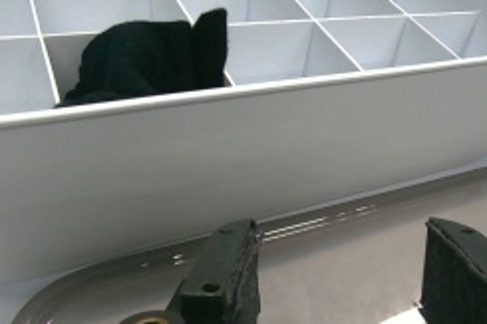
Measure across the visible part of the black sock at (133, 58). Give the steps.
Actual size ≈ 5.8 cm
Opposite edges: (81, 65), (227, 46)
Size in pixels = √((227 - 81)² + (65 - 46)²) = 147 px
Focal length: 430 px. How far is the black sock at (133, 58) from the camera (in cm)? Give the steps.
Distance from the camera = focal length × actual size / size in pixels = 430 × 5.8 / 147 = 17.0 cm
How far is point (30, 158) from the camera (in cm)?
11.5
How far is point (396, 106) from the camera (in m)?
0.17
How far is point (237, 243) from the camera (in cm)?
9.1
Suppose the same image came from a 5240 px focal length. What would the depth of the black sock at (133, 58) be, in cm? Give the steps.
Distance from the camera = focal length × actual size / size in pixels = 5240 × 5.8 / 147 = 206.7 cm
